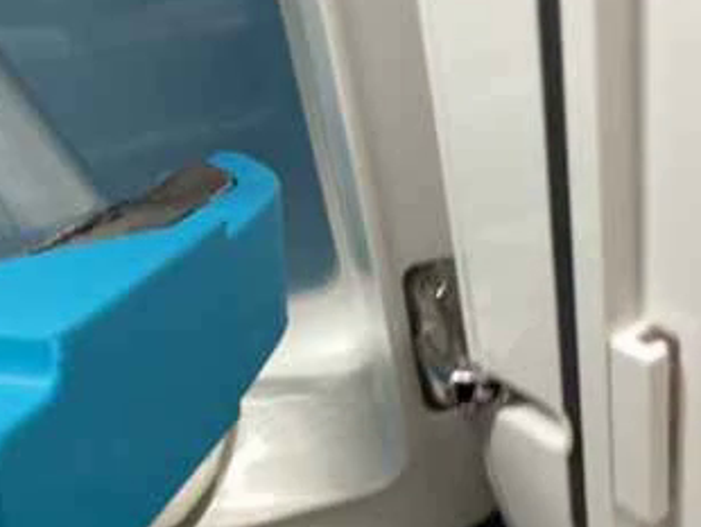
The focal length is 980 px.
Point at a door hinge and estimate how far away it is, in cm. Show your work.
Position in the image: (451, 381)
Opposite edges: (414, 268), (471, 409)
Apparent size = √((471 - 414)² + (409 - 268)²) = 152 px
Actual size ≈ 2.8 cm
Depth = focal length × actual size / apparent size = 980 × 2.8 / 152 = 18.1 cm
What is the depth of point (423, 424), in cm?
20.2
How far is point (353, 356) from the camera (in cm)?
24.3
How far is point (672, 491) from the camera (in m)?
0.157
